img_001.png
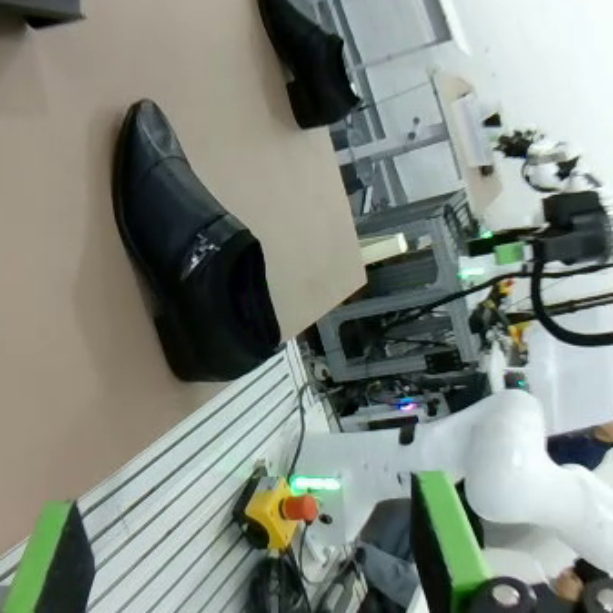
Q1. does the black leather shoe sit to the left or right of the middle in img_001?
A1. Left

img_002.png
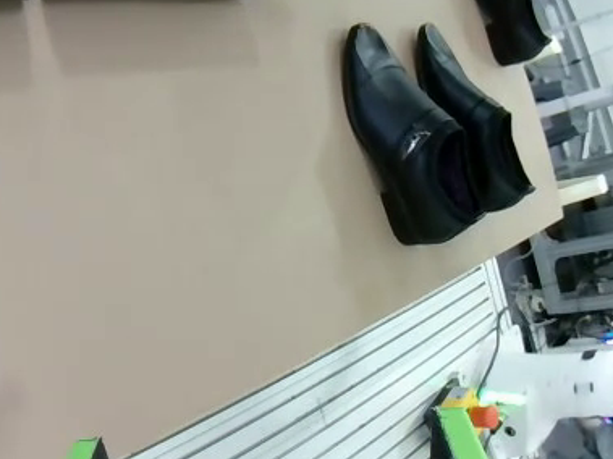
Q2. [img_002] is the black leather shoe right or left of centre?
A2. Right

